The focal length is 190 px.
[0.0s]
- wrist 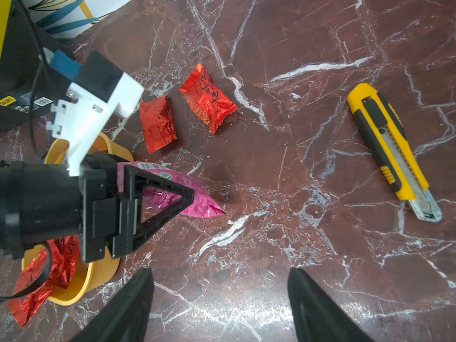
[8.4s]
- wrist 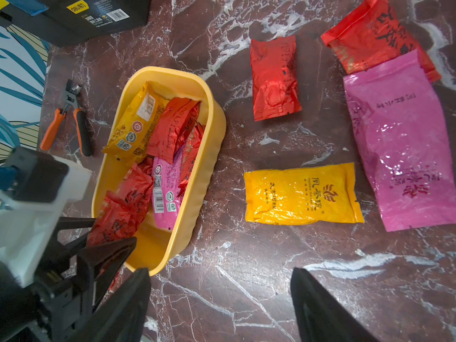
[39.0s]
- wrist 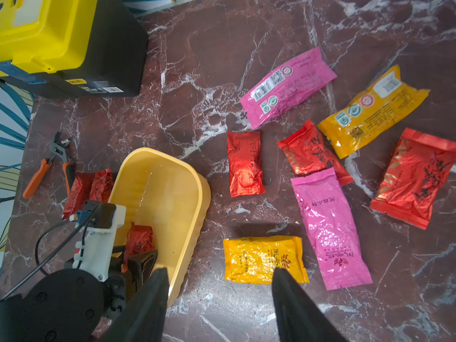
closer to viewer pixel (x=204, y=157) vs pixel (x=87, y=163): pixel (x=204, y=157)
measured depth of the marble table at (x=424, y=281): 0.244 m
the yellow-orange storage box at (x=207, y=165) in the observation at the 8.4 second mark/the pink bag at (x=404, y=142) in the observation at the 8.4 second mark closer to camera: the pink bag
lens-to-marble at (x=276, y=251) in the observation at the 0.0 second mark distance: 0.257 m
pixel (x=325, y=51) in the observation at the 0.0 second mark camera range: 0.282 m
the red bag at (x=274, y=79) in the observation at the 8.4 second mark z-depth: 0.219 m
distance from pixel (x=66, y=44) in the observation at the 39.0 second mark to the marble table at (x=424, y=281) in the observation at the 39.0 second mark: 0.552 m
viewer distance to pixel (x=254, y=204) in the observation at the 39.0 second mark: 0.313 m
